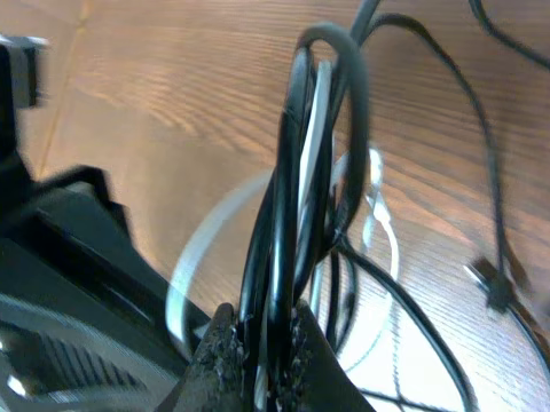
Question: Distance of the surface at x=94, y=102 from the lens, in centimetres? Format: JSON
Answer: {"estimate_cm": 69.2}

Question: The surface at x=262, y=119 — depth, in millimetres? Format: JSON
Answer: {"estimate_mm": 417}

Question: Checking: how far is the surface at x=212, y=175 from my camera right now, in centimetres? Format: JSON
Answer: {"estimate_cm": 45.8}

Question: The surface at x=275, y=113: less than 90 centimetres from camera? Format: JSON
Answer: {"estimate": true}

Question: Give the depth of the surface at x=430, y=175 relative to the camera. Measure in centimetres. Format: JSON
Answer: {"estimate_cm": 30.0}

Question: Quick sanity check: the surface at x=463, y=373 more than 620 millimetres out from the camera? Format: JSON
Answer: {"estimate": false}

